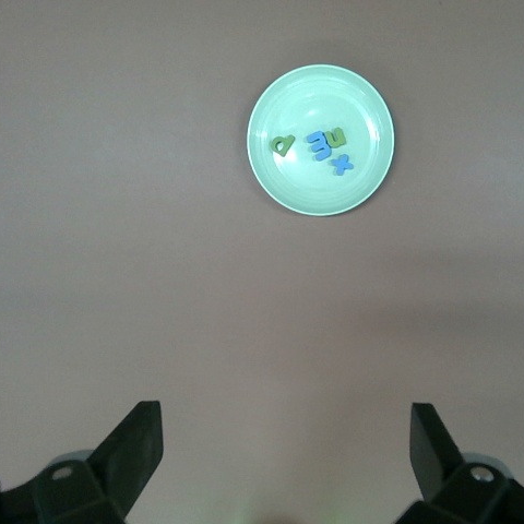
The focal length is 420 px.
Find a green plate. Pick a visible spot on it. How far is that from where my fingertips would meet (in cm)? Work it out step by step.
Where the fingertips would meet: pixel (285, 426), depth ≈ 16.4 cm
Green plate: pixel (317, 100), depth ≈ 58.5 cm
Ahead = object depth − fingertip depth = 58.5 − 16.4 = 42.1 cm
Right of the fingertips ≈ 1.7 cm
Down from the fingertips ≈ -29.2 cm
Total distance = √(ahead² + right² + down²) = √(42.1² + 1.7² + (-29.2)²) = 51.3 cm
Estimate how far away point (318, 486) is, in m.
0.688
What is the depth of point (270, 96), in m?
0.572
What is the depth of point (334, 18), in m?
0.573
